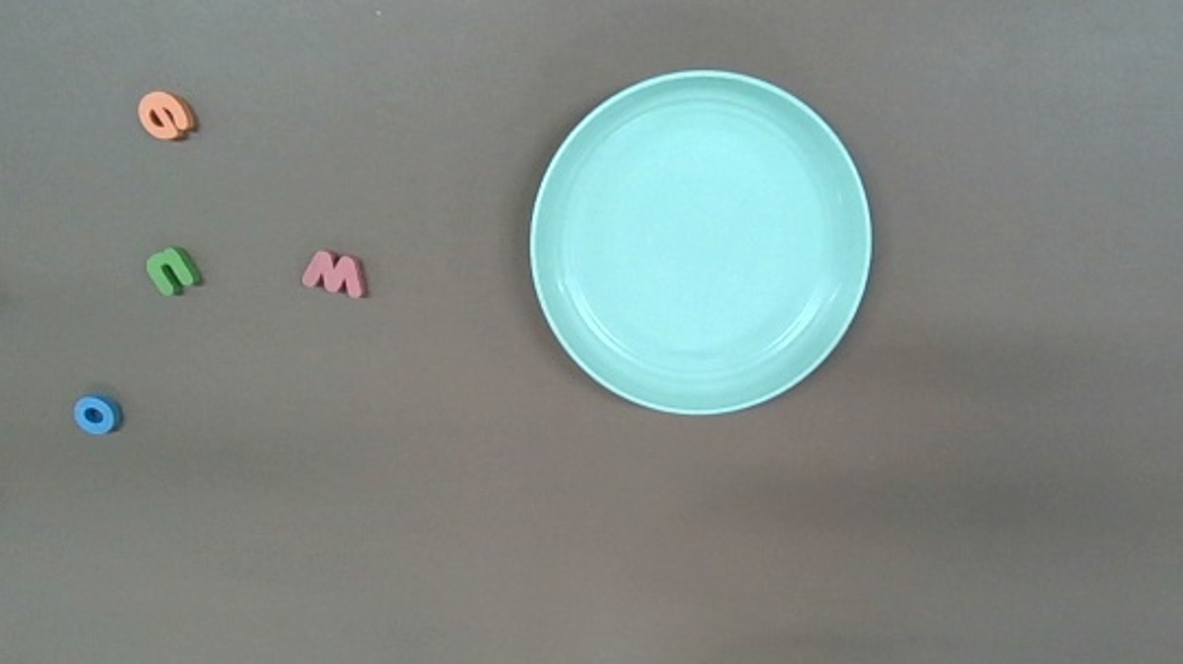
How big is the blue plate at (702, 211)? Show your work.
True size ≈ 19.8 cm
Opposite edges: (701, 71), (701, 413)
Size in the image = 413 - 71 = 342 px
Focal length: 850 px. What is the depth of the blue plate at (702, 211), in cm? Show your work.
Depth = focal length * true size / size in the image = 850 * 19.8 / 342 = 49.2 cm
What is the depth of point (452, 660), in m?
0.617
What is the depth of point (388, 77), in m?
0.480
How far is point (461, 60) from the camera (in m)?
0.477
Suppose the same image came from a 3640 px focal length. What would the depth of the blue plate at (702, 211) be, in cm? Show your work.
Depth = focal length * true size / size in the image = 3640 * 19.8 / 342 = 210.7 cm
